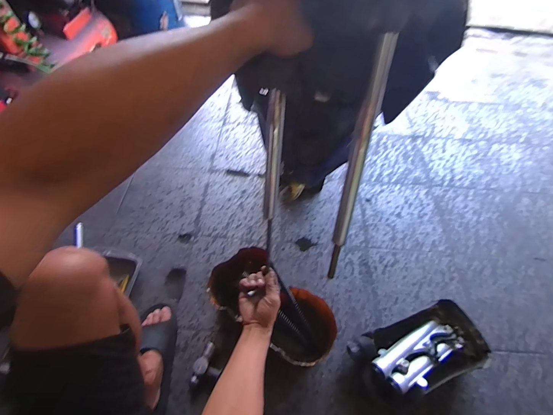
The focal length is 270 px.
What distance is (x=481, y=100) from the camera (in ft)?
4.623

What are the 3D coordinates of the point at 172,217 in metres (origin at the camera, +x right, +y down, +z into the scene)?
(-0.377, 0.038, 0.972)

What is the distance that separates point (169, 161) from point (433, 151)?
3.764 ft

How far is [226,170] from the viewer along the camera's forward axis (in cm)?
109.9

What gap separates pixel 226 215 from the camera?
985mm

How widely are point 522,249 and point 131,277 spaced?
1.327m

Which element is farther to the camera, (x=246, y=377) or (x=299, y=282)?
(x=299, y=282)

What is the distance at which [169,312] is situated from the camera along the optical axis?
77.9cm

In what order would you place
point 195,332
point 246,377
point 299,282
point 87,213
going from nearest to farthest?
point 246,377, point 195,332, point 299,282, point 87,213

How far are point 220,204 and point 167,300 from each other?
0.373 m

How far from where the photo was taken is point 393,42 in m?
0.328

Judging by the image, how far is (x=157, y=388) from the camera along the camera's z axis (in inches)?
25.74

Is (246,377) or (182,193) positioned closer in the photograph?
(246,377)

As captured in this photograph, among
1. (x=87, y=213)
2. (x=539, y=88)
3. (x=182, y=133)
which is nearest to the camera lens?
(x=87, y=213)

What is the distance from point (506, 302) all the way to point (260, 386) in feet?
2.773

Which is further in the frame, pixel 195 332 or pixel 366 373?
pixel 195 332

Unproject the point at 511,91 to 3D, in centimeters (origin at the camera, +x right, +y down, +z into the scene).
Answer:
(130.5, -64.4, 149.3)

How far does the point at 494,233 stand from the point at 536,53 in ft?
5.403

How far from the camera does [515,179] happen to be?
1128mm

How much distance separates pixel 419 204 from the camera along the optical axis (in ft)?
3.432

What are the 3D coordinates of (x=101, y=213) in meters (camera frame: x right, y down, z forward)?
(-0.640, 0.022, 0.983)

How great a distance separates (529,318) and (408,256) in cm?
38.2

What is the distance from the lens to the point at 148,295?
81.6cm
